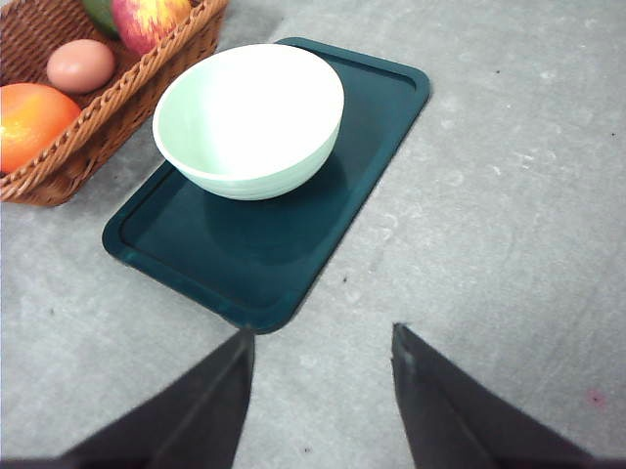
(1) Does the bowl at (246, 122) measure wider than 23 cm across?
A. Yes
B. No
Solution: B. No
